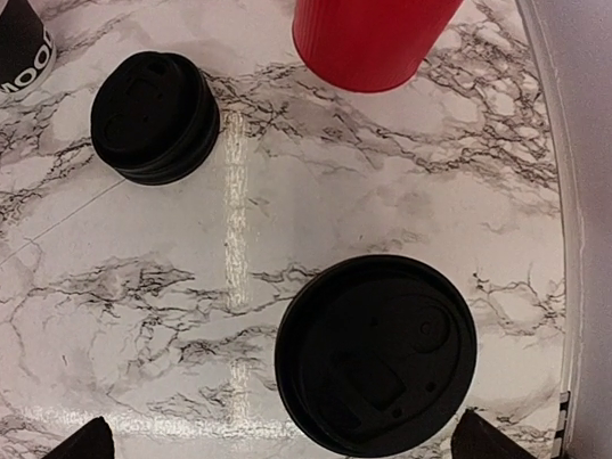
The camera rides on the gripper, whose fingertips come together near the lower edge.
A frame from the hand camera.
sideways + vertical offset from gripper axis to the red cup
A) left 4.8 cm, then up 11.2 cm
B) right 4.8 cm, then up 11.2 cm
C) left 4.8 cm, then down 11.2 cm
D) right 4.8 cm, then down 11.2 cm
B) right 4.8 cm, then up 11.2 cm
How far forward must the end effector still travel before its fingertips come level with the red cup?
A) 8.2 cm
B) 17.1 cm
B) 17.1 cm
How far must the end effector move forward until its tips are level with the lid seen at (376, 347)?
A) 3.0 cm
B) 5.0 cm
B) 5.0 cm
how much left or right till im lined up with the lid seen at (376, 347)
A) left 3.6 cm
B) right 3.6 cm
B) right 3.6 cm
